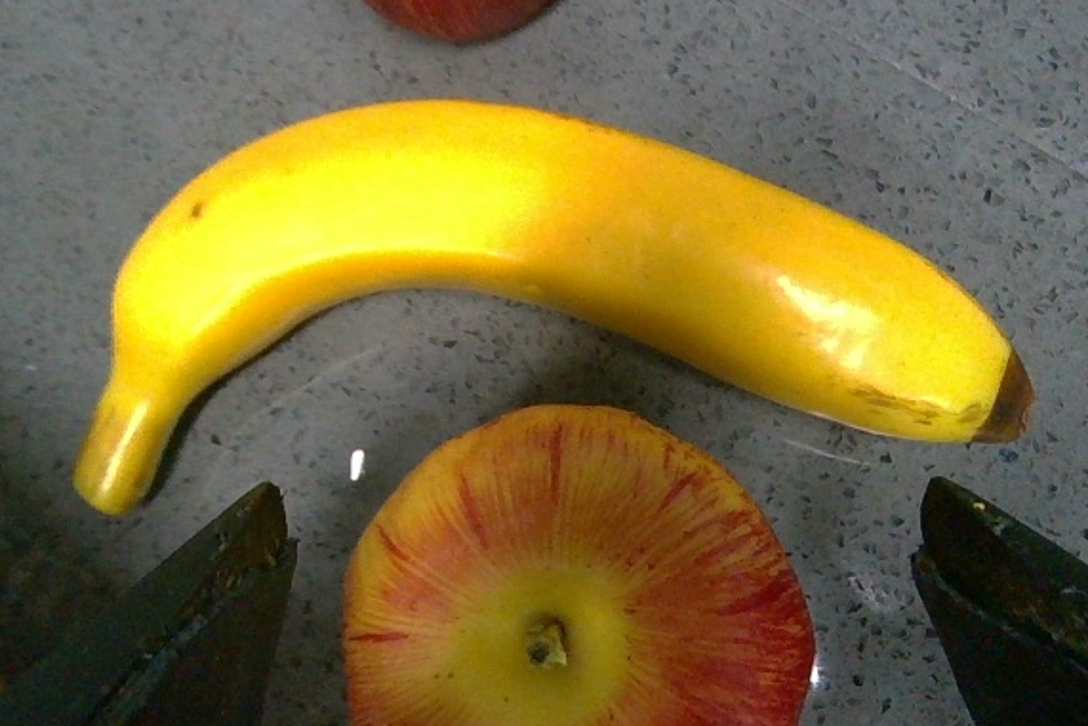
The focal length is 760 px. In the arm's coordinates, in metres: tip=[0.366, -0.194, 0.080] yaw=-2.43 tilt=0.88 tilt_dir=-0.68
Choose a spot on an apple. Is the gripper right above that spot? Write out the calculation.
Apple: at (578, 599)
Going straight down, the gripper lands at: (586, 491)
Error right in the picture ~ 0.000 m
Error up in the picture ~ -0.014 m
Picture right, in the arm's axes = (cos(yaw), sin(yaw)) = (cos(-2.43), sin(-2.43)) = (-0.757, -0.653)
Picture up, in the arm's axes = (-sin(yaw), cos(yaw)) = (0.653, -0.757)
Move = error right * picture right + error up * picture up = 0.000 * (-0.757, -0.653) + (-0.014) * (0.653, -0.757) = (-0.009, 0.011) m
Goal = tip + move = (0.366, -0.194) + (-0.009, 0.011) = (0.357, -0.183) m
Distance to move = sqrt((-0.009)**2 + 0.011**2) = 0.014 m
Lined up (within 0.02 m)? 0.014 < 0.02, so yes
